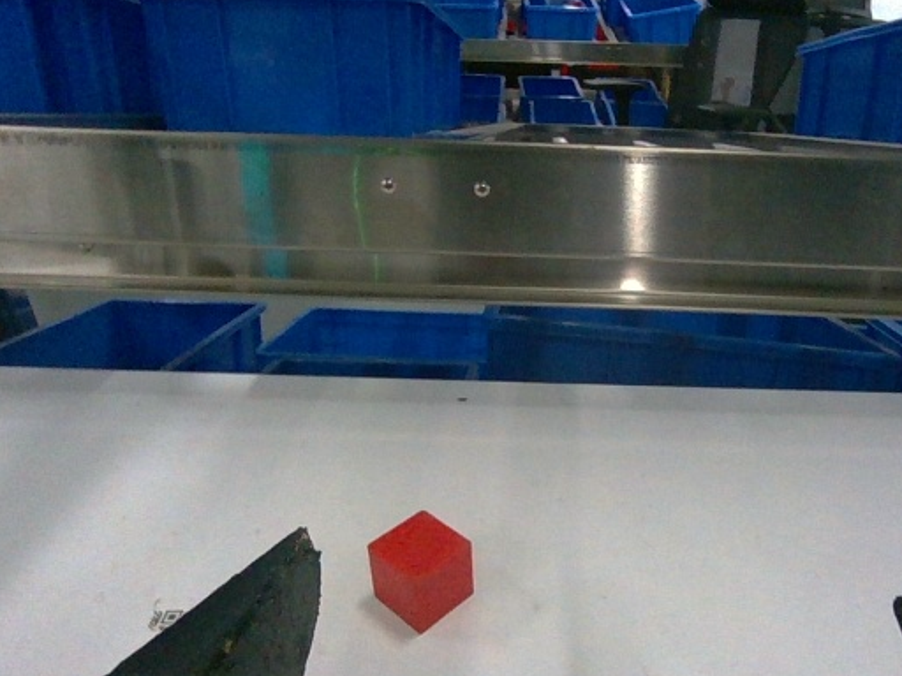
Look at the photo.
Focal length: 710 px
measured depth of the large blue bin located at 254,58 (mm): 844
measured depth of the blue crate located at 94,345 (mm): 1360
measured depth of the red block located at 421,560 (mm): 316
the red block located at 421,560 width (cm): 5
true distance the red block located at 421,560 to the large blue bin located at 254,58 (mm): 777
